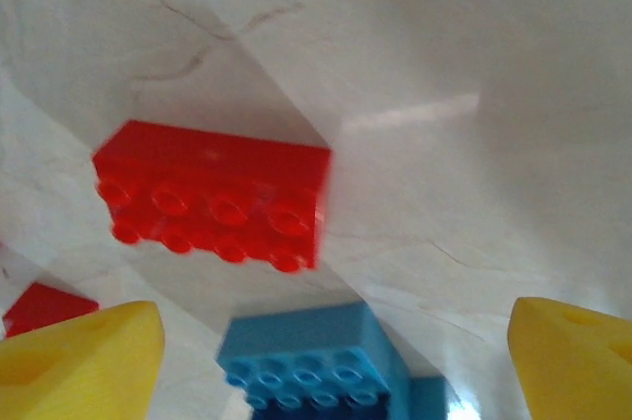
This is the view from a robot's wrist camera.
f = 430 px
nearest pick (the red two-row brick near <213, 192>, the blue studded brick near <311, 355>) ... the red two-row brick
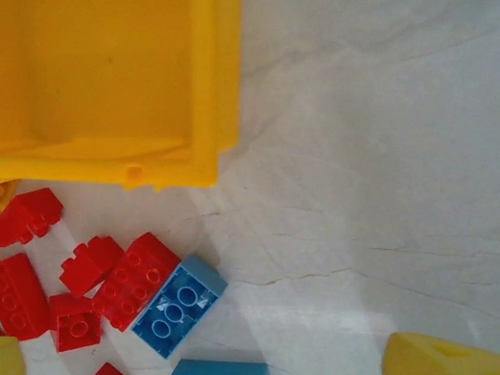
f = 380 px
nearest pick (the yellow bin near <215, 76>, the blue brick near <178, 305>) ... the yellow bin
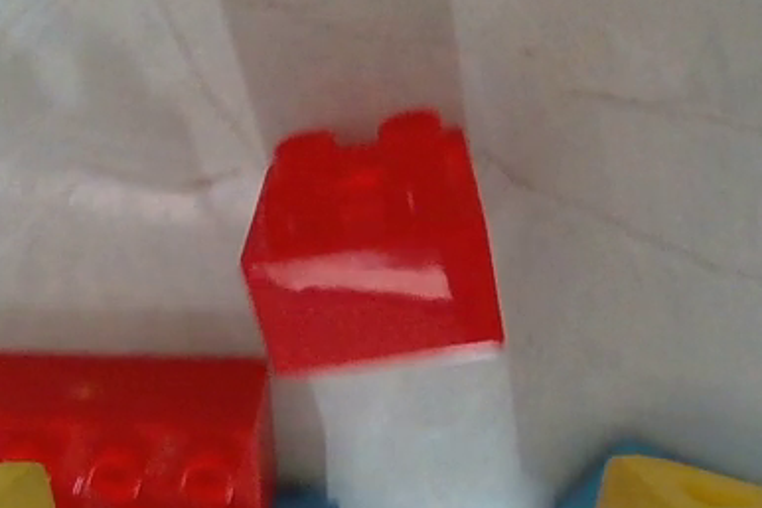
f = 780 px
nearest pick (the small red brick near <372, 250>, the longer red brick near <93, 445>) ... the small red brick
